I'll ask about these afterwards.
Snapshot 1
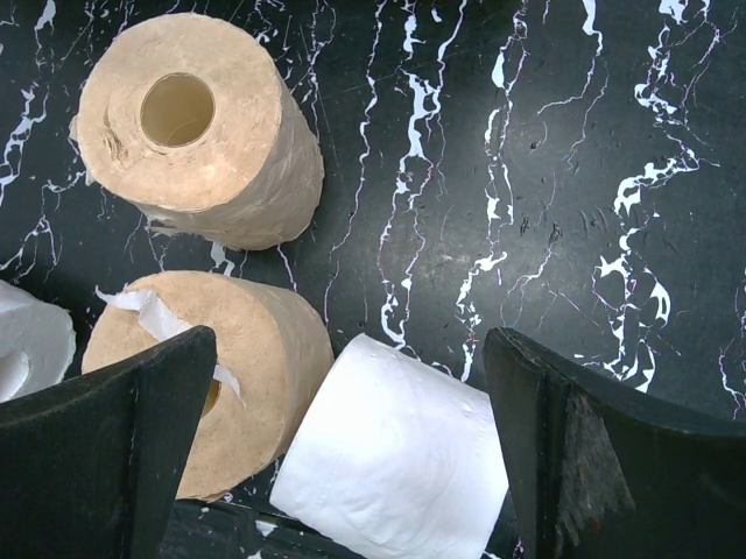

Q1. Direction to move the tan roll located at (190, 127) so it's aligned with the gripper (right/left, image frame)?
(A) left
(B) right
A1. B

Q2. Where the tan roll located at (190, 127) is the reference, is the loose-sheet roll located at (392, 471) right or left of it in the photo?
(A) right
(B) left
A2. A

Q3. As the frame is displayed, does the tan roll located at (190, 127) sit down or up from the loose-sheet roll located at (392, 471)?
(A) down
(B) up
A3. B

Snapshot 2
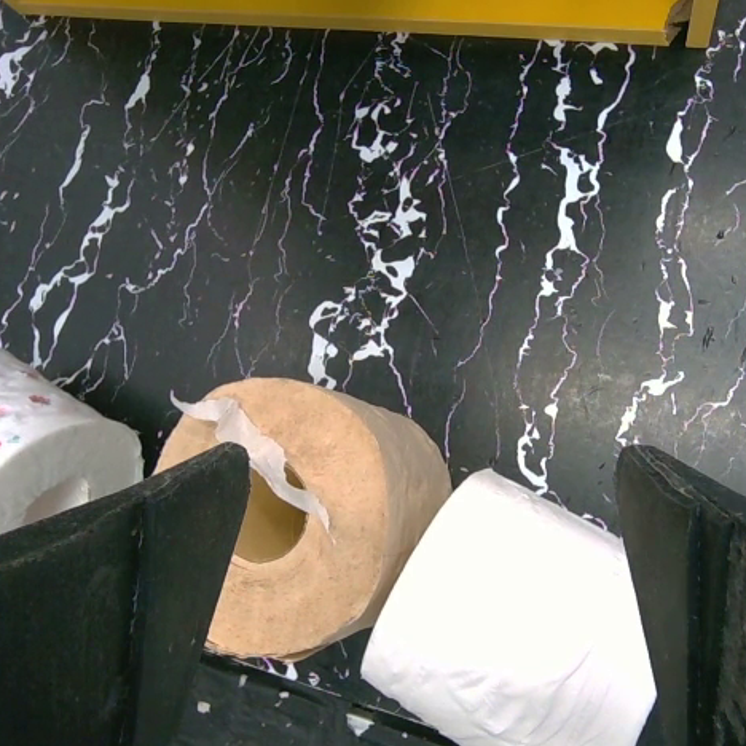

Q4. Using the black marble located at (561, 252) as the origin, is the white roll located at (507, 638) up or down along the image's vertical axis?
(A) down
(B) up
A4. A

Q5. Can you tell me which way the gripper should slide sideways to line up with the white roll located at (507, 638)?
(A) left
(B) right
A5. B

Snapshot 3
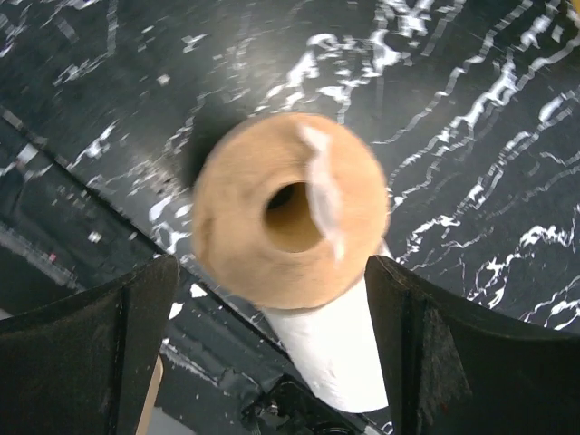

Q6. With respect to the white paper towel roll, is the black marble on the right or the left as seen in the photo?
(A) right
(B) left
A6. A

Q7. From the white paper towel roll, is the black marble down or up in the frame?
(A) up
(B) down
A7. A

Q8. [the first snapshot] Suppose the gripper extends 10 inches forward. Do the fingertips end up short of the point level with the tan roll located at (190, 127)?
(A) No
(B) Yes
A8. A

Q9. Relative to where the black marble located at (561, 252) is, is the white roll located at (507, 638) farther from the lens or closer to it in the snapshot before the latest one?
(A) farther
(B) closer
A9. B

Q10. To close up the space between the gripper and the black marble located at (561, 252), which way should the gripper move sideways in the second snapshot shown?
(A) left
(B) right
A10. B

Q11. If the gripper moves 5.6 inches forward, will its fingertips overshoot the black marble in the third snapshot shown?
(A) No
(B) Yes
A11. A

